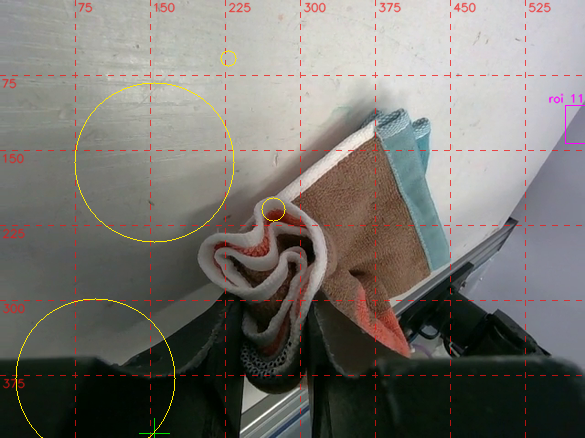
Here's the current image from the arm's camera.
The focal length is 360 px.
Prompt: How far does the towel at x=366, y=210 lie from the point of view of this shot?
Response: The towel at x=366, y=210 sits about 16.9 centimetres away.

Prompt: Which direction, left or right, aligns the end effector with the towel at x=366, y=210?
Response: Confirmed: right.

